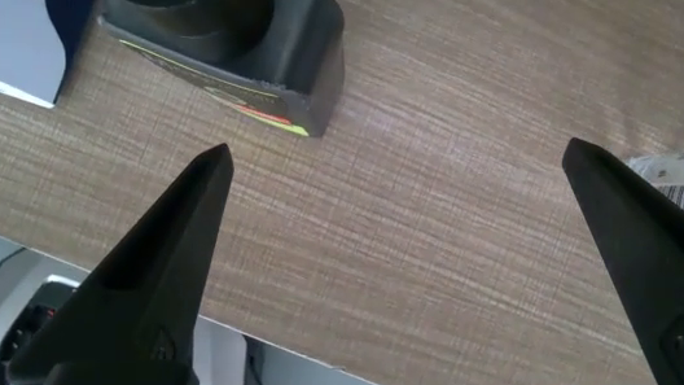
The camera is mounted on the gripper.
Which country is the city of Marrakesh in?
Morocco
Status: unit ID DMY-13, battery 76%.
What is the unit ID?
DMY-13
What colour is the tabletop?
The tabletop is a greyish brown.
What depth would a depth sensor at the camera report for the point at x=42, y=213? (Unit: cm) A rough figure will do. Number only.
21
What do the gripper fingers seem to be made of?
Dark plastic or rubber
I'd like the distance from the camera to the point at x=461, y=58. (Unit: cm) A rough figure will do. Number only.
21
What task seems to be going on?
Possibly reaching for a tabletop item
Can you tell me which is farther away, the point at x=128, y=160 or the spot near x=228, y=23?
point at x=128, y=160
